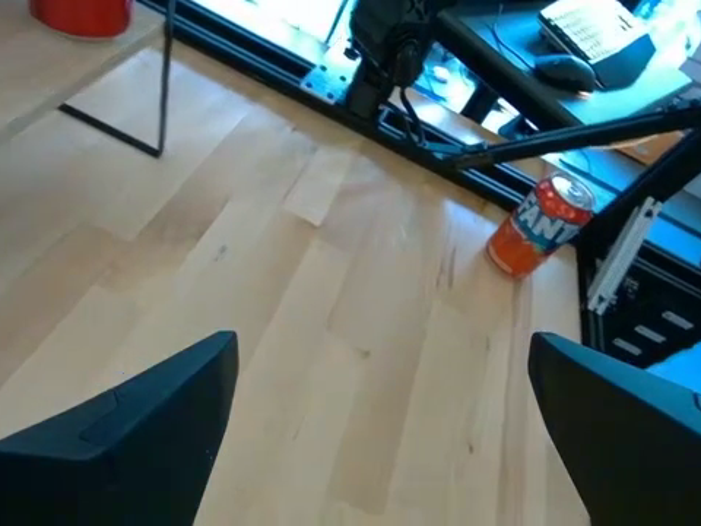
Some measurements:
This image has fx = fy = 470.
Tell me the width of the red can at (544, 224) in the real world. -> 2.3 inches
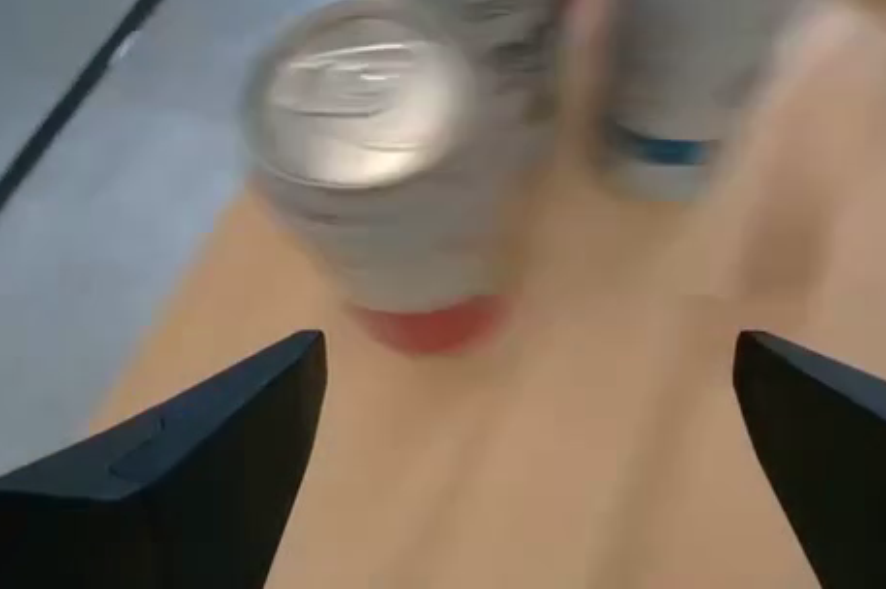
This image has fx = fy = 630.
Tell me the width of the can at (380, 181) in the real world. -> 2.2 inches
